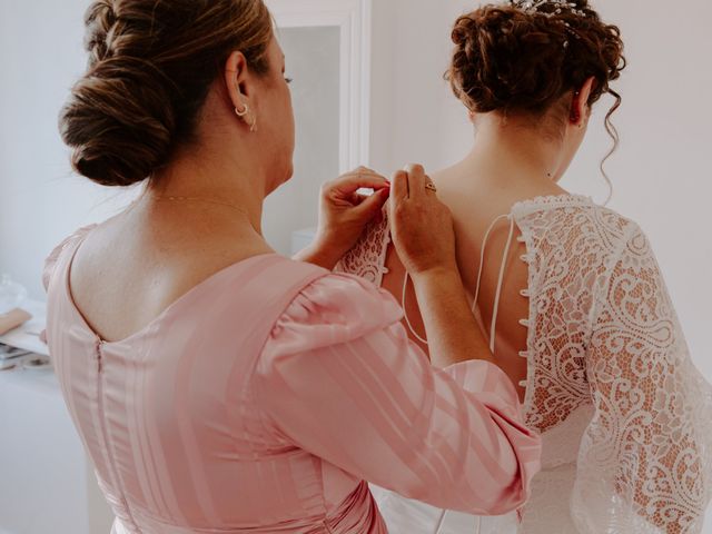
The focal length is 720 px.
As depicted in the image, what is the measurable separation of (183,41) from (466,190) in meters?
0.49

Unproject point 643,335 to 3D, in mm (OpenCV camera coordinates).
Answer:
(364, 87, 912)

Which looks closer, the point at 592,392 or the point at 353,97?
the point at 592,392

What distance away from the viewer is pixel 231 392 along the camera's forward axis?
0.65m

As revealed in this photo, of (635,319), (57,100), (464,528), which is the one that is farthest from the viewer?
(57,100)

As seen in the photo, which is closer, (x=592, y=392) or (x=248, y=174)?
(x=248, y=174)

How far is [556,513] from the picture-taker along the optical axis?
3.84ft

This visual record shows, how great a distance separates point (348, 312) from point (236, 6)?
1.16 ft

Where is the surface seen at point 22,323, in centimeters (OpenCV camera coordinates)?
(-111, 19, 240)

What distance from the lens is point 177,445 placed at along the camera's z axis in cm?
69

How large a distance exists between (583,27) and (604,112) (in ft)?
3.39

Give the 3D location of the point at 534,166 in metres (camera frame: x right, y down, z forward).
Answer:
(0.26, -0.15, 1.05)

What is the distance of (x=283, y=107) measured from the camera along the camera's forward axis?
0.83 meters

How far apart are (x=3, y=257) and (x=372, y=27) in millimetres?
1853

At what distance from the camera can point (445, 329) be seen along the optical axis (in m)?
0.92

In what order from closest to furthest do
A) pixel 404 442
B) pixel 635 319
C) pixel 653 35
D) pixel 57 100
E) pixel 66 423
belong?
pixel 404 442
pixel 635 319
pixel 653 35
pixel 66 423
pixel 57 100

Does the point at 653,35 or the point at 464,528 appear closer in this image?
the point at 464,528

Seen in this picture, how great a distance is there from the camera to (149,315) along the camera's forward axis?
2.32 ft

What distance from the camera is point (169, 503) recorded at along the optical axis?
0.74 metres

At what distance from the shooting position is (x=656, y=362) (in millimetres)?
916

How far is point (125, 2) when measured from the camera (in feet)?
2.41

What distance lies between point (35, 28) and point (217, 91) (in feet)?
7.40

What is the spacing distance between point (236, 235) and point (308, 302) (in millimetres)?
122
